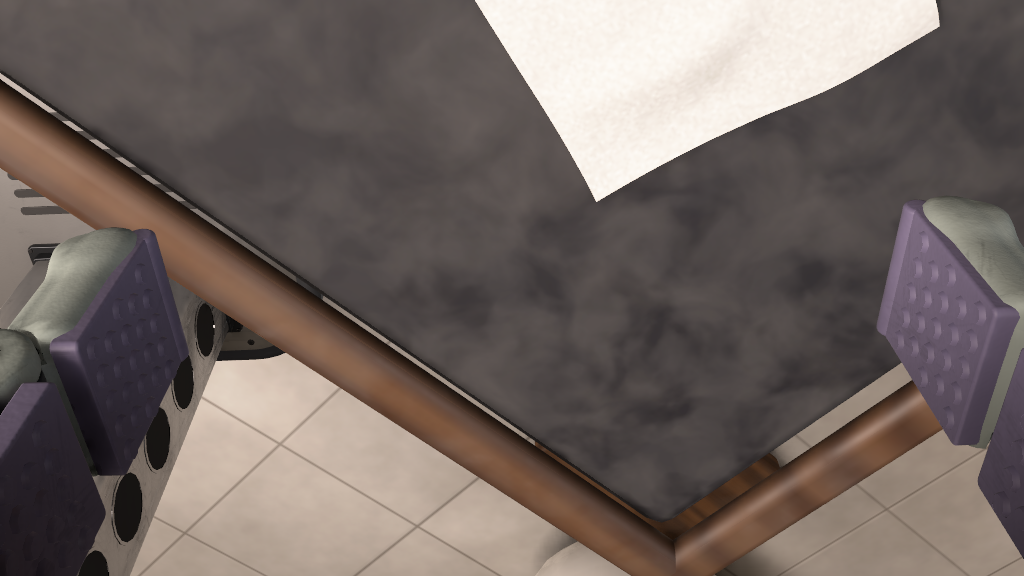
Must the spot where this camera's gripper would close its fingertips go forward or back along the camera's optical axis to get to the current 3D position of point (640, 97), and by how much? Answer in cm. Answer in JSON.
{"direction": "forward", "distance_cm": 26.6}

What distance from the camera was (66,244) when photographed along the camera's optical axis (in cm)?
12.9

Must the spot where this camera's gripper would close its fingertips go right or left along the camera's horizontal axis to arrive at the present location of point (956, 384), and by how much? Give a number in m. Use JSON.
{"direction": "right", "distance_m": 0.054}

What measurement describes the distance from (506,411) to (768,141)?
202 mm

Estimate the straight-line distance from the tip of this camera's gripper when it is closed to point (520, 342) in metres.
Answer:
0.350

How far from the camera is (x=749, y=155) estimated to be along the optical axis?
43.0 centimetres

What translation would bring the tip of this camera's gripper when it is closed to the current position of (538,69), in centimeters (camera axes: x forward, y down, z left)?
(26.4, -9.3, -0.9)

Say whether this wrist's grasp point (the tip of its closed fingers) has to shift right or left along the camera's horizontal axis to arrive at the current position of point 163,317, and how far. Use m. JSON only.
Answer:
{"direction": "left", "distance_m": 0.053}

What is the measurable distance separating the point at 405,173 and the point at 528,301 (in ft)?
0.304

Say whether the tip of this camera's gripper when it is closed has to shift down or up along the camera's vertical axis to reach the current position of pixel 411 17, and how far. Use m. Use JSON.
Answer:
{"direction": "up", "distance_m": 0.112}

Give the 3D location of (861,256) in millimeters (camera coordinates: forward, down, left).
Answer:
(462, -16, -173)

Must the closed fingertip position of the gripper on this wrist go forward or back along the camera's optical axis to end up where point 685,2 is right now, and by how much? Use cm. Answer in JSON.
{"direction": "forward", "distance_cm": 24.9}

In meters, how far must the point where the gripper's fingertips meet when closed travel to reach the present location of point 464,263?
0.322

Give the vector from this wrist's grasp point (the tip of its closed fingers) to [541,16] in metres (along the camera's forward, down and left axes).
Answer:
(0.252, -0.112, -0.010)

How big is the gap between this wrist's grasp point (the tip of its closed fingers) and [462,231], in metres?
0.313

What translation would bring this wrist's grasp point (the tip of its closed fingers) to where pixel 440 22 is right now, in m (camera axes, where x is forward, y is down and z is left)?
(0.254, -0.110, 0.033)

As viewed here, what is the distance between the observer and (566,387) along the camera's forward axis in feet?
1.660

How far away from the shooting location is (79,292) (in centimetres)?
11.9

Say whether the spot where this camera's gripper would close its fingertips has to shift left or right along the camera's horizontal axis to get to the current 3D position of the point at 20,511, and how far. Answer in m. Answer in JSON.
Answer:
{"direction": "left", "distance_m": 0.053}

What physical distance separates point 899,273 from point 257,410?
149.6 centimetres
